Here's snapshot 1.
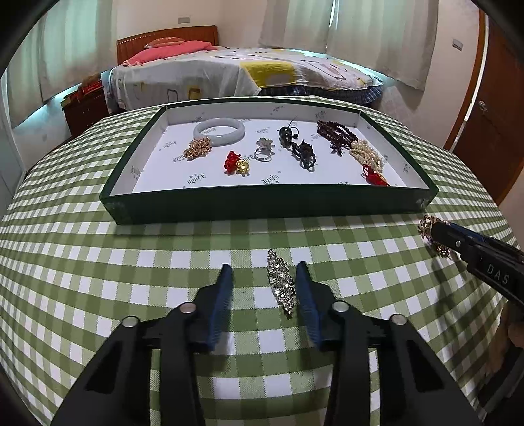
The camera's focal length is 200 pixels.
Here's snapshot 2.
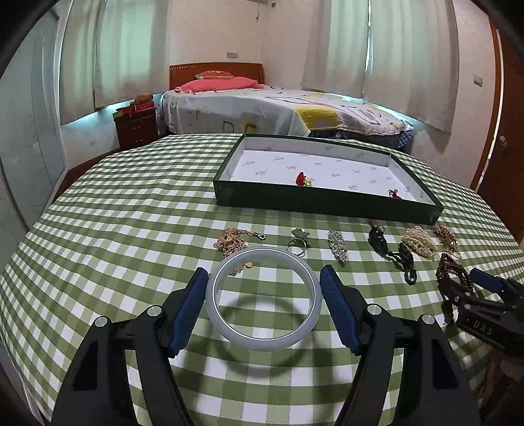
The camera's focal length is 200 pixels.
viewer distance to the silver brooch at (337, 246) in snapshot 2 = 19.0 cm
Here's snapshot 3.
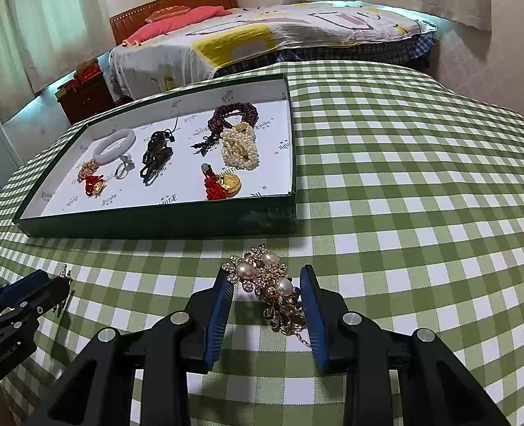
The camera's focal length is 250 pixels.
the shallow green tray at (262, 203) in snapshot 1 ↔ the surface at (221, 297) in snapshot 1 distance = 7.6 cm
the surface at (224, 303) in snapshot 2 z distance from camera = 14.5 cm
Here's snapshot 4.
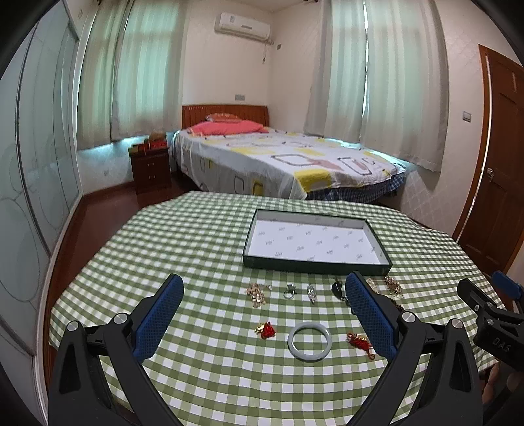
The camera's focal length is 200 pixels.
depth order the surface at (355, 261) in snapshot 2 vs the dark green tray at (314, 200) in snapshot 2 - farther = the dark green tray at (314, 200) in snapshot 2
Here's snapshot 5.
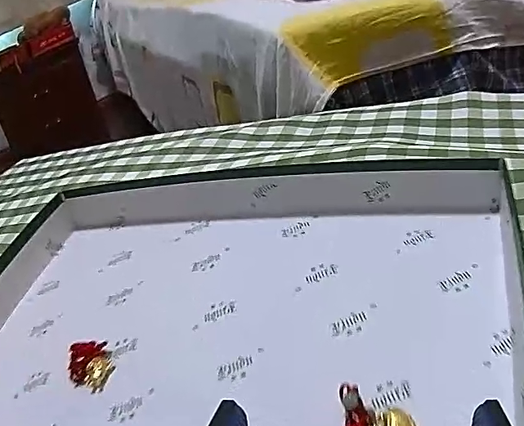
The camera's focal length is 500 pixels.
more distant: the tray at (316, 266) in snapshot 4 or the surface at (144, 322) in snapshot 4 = the tray at (316, 266) in snapshot 4
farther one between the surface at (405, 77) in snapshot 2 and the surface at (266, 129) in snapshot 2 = the surface at (405, 77) in snapshot 2
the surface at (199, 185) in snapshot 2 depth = 28.2 cm
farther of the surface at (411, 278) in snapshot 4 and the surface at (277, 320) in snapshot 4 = the surface at (411, 278) in snapshot 4
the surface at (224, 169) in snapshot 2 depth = 26.4 cm
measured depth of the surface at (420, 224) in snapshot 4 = 152.7 cm
